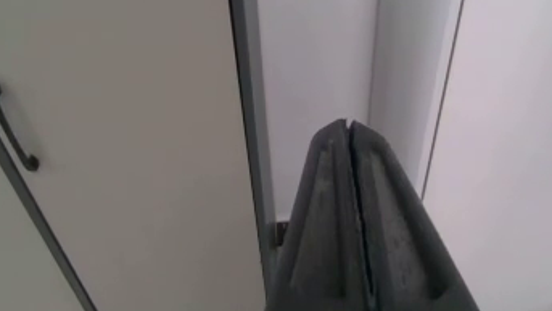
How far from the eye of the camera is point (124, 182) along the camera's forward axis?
571mm

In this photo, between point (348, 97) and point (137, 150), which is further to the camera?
point (348, 97)

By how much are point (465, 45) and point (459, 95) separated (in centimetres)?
5.7

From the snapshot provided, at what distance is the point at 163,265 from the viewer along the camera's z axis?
691 mm

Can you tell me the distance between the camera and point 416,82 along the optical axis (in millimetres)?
580

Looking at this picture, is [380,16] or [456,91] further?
[380,16]

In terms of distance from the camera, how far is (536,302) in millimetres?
805

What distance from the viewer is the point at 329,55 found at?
822mm

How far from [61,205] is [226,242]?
0.197 meters

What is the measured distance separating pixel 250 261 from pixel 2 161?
12.50 inches

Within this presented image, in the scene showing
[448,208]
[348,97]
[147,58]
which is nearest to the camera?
[147,58]

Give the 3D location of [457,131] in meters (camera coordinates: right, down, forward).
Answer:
(0.195, -0.026, 0.552)

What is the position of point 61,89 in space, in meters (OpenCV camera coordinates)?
(-0.192, -0.059, 0.486)

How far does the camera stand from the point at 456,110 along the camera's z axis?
0.534 m

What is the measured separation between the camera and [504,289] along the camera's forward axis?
775mm

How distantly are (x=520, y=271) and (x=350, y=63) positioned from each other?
0.406 m

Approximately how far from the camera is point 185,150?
0.543 m

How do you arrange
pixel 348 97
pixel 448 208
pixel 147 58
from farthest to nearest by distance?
pixel 348 97 → pixel 448 208 → pixel 147 58

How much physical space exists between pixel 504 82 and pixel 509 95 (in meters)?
0.019

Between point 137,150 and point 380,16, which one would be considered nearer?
point 137,150

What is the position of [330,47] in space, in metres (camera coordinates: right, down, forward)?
(0.086, -0.166, 0.812)

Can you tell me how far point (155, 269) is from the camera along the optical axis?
699 mm

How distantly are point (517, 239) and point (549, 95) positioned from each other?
0.795 feet
